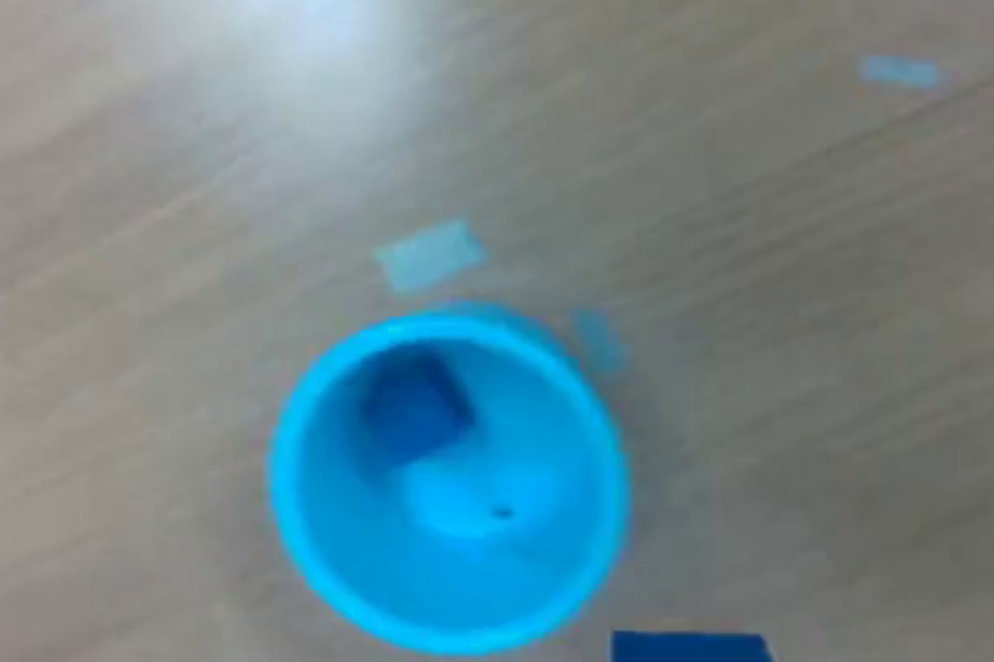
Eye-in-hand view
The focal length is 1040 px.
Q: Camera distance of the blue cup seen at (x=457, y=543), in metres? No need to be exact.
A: 0.36 metres
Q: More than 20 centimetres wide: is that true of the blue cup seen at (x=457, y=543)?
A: Nope
